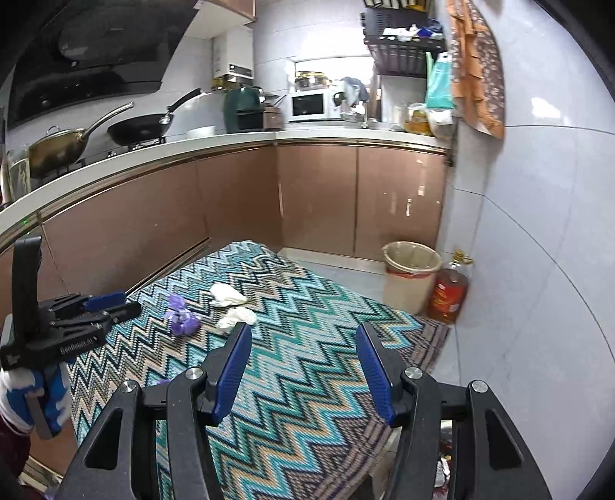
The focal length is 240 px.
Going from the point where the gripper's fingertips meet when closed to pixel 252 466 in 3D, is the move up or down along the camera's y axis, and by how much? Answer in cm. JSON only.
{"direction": "down", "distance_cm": 18.6}

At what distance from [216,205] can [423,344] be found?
844 mm

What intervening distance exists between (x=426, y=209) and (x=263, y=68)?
1.648 meters

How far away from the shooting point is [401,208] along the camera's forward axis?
3.613 ft

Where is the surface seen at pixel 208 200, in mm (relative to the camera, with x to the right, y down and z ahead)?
(-360, -256, 824)

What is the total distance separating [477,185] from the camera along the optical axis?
0.738 metres

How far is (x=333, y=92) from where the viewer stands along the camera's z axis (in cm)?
110.2

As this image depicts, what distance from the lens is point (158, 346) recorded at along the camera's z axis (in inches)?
13.70

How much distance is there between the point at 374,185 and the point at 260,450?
3.793 feet

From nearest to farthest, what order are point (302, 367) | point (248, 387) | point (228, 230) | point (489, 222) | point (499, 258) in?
point (248, 387)
point (302, 367)
point (499, 258)
point (489, 222)
point (228, 230)

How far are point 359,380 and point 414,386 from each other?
255 millimetres

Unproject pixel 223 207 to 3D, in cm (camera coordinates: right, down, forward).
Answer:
(-32.9, -24.9, 91.1)

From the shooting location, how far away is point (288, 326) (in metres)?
0.391

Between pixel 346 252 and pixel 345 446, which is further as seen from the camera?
pixel 346 252

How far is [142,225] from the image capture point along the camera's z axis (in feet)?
1.884

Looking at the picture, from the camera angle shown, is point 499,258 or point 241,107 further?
point 241,107

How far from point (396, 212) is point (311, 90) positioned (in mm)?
1159

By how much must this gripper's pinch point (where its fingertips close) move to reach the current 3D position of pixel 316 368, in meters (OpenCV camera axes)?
(0.017, 0.106, 0.187)

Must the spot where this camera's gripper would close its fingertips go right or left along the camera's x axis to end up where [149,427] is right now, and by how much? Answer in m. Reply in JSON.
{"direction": "left", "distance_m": 0.054}

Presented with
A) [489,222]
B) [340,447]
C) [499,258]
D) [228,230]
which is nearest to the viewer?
[340,447]

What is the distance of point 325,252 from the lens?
4.648 feet

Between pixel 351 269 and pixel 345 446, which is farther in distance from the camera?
pixel 351 269

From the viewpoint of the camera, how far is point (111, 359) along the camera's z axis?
12.06 inches

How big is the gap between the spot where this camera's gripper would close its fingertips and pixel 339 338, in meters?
0.252

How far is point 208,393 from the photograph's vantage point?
0.225ft

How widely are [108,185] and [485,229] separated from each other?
1.272 m

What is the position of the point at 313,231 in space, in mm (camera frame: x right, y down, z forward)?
(59, -213, 1372)
